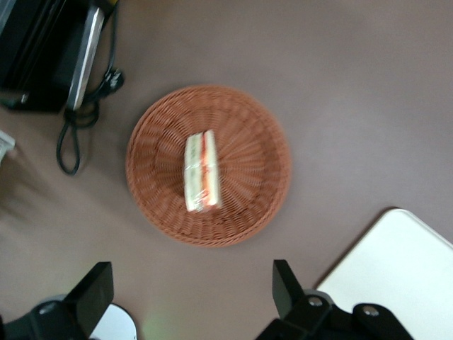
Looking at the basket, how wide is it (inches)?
11.5 inches

